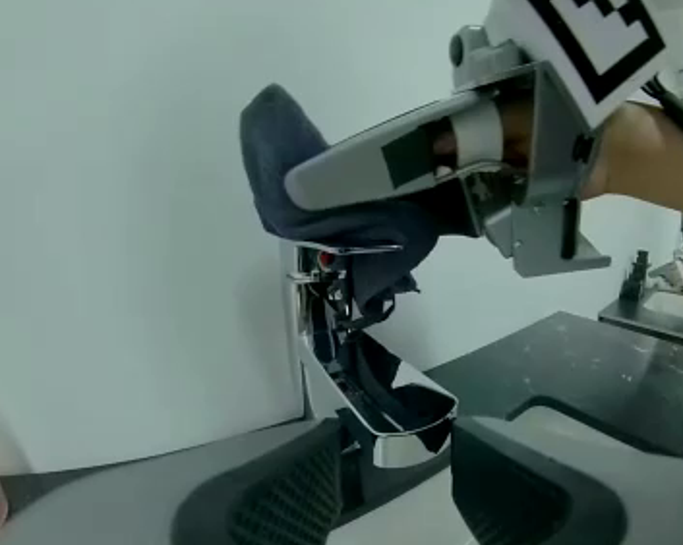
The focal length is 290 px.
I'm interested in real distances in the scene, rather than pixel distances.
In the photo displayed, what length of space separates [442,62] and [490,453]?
0.386 metres

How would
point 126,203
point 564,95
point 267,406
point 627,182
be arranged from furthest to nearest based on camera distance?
point 267,406 → point 126,203 → point 627,182 → point 564,95

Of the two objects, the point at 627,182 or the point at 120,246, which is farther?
the point at 120,246

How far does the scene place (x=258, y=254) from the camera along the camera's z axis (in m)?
0.243

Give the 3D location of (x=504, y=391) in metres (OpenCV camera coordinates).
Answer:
(0.171, 0.129, 0.267)

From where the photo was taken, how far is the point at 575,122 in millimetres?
85

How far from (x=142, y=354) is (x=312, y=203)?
18.8 cm

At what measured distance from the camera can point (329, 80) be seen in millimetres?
245

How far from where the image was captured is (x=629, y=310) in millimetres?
650

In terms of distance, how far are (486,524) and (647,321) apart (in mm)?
990

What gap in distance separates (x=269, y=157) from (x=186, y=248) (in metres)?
0.122

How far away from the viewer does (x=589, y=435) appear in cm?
18.4

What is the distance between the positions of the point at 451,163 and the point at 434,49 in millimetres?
275

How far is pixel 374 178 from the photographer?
0.126 metres

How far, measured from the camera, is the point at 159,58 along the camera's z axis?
0.184m

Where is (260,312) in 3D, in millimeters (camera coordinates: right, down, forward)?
(-70, 34, 249)

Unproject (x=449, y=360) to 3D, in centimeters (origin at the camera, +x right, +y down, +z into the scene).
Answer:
(13.6, 11.3, 34.3)

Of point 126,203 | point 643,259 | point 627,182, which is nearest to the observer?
point 627,182

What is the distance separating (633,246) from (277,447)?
1.319m

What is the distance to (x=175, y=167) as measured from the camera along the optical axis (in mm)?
205

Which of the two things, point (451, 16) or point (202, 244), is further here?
point (451, 16)

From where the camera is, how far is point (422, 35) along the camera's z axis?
0.277 metres

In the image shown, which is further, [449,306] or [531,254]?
[449,306]
